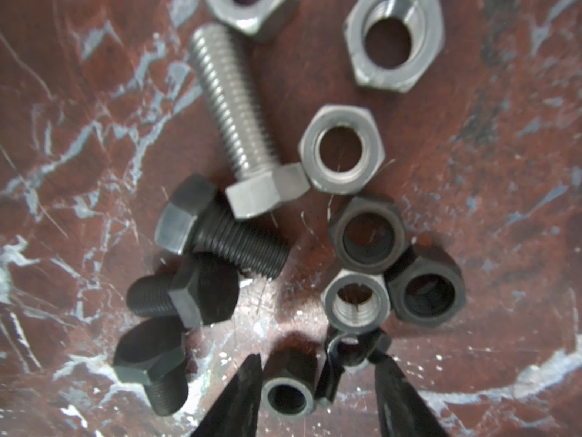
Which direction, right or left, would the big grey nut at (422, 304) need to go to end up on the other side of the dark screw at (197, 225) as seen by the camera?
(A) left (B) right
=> (A)
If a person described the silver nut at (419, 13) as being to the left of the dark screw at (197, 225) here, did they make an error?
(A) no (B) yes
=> (B)
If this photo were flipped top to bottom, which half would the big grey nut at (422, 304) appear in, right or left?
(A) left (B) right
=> (B)
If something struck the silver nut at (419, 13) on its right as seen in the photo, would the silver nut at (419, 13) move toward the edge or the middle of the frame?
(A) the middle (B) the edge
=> (A)
